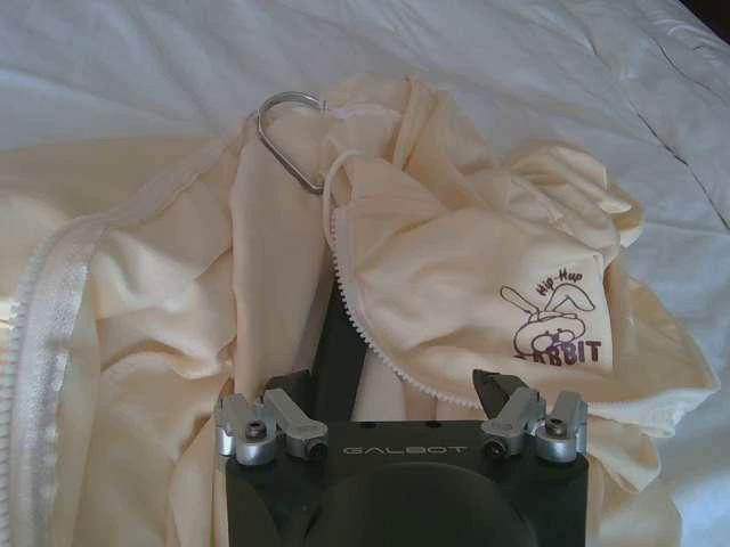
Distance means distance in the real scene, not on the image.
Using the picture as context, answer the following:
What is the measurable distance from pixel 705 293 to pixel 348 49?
0.47m

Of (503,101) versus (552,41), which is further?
(552,41)

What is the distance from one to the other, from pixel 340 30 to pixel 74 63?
277mm

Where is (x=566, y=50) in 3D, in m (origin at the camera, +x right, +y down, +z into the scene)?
(0.347, -0.399, 0.776)

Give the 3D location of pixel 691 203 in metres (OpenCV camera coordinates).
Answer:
(0.449, -0.105, 0.616)

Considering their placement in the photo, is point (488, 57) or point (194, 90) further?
point (488, 57)

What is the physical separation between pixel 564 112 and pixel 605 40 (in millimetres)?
438

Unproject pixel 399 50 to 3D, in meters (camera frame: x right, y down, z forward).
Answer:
(0.037, -0.259, 0.506)

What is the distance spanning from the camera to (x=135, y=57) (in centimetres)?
29.5

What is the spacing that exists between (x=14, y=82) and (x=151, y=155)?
77 millimetres

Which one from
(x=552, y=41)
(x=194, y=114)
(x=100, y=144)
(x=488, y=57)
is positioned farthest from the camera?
(x=552, y=41)

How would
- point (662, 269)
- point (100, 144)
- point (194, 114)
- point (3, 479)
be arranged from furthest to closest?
point (662, 269) > point (194, 114) > point (100, 144) > point (3, 479)

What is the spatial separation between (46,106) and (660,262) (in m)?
0.57

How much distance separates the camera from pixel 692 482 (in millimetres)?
318

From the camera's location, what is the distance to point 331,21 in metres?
0.47

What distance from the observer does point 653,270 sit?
487mm

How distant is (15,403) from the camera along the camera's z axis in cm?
14.6

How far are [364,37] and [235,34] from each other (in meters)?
0.16

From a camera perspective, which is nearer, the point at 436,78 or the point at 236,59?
the point at 236,59

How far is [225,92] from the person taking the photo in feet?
1.06

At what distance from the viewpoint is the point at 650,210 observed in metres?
0.56

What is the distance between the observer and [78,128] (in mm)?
247

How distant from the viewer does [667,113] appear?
0.77 m
